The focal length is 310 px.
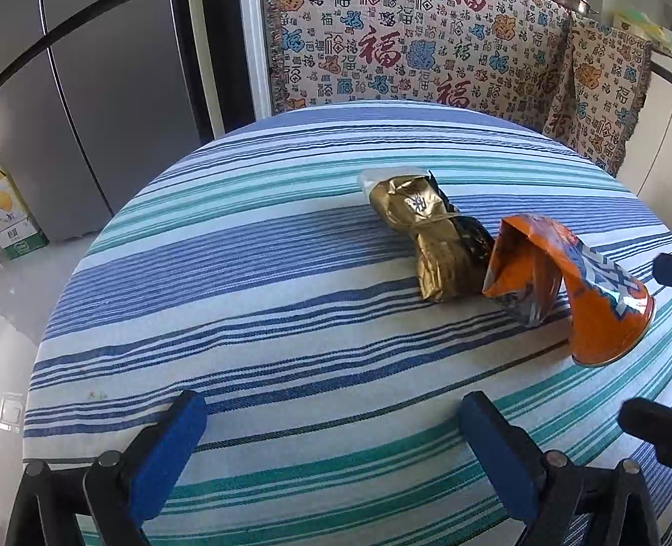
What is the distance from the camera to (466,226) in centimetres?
14.0

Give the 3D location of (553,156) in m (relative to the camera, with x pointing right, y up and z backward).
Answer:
(0.253, 0.143, -0.275)

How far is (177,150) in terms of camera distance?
0.76 meters

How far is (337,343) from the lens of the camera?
0.12m

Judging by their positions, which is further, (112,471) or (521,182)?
(521,182)

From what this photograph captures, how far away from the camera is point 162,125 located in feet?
2.27

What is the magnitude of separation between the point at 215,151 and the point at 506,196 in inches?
9.46

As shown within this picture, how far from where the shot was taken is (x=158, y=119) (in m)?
0.68

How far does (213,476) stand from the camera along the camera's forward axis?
0.09 meters

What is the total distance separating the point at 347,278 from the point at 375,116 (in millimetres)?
223

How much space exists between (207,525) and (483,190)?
0.824ft

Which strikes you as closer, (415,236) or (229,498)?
(229,498)

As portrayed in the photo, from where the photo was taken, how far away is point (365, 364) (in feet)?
0.38

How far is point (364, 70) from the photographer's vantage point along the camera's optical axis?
71.0cm

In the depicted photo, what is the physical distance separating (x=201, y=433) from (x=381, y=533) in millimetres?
74

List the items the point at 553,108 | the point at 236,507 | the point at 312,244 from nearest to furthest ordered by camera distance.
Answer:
the point at 236,507, the point at 312,244, the point at 553,108

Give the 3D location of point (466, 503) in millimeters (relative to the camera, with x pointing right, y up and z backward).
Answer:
(47, -80, -79)

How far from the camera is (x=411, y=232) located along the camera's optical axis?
0.482 feet

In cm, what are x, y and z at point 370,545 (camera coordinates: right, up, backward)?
(1.2, -8.9, -7.1)

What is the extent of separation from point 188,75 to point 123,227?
0.69 metres

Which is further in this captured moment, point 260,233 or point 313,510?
point 260,233

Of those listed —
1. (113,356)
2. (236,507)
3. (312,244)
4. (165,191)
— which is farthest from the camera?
(165,191)

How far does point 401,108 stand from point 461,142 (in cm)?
9.3
